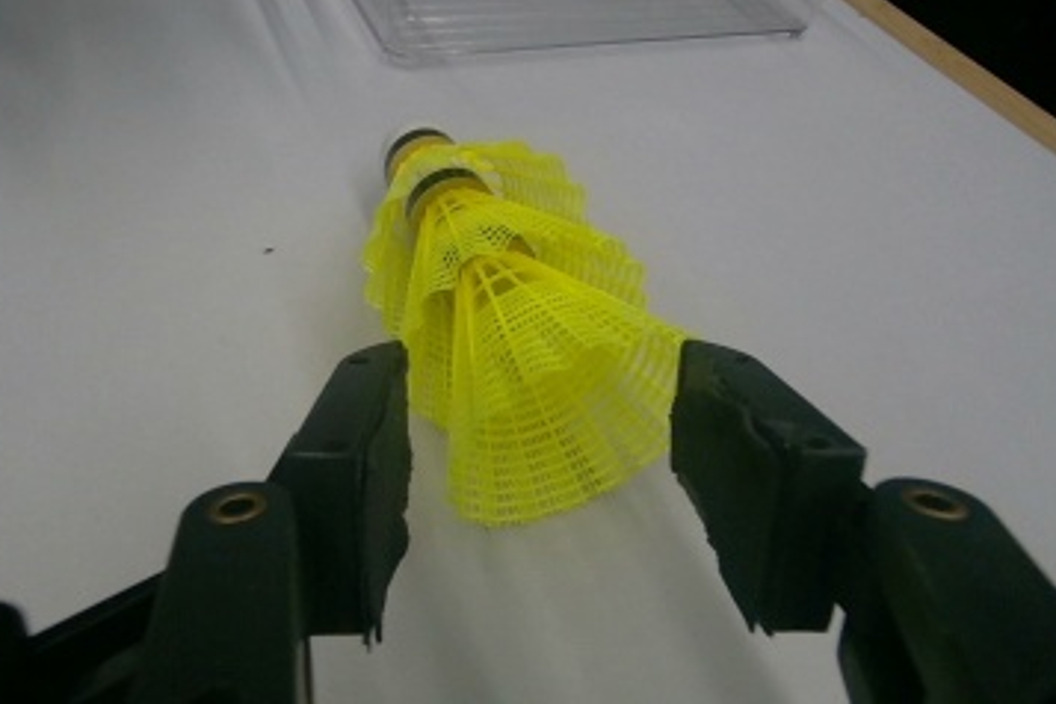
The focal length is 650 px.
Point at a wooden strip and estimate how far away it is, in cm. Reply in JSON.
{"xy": [1048, 122], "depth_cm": 40.4}
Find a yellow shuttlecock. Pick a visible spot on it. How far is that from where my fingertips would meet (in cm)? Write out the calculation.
Where the fingertips would meet: pixel (537, 386), depth ≈ 11.2 cm
Yellow shuttlecock: pixel (504, 288), depth ≈ 14.4 cm
Forward = object depth − fingertip depth = 14.4 − 11.2 = 3.2 cm
Right of the fingertips ≈ -0.5 cm
Down from the fingertips ≈ -2.0 cm
Distance = √(forward² + right² + down²) = √(3.2² + (-0.5)² + (-2.0)²) = 3.8 cm
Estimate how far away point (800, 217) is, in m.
0.260
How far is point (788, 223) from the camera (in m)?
0.255
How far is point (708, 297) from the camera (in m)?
0.221
